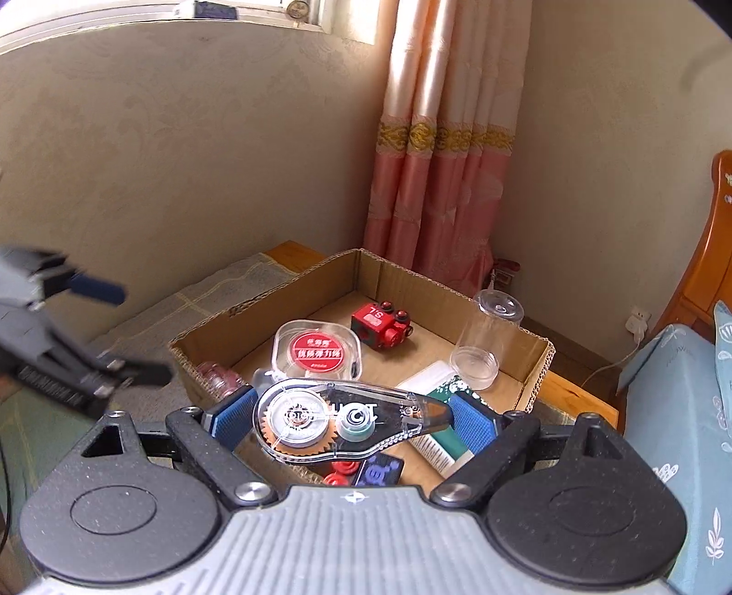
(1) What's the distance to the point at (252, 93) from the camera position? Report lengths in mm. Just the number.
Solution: 383
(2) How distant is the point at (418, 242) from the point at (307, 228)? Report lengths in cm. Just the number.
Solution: 26.1
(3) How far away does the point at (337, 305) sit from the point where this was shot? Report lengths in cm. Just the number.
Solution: 40.7
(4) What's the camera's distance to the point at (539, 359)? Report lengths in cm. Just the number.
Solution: 31.2
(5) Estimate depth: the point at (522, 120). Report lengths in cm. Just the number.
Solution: 91.8
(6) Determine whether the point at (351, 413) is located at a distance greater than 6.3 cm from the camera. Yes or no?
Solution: Yes
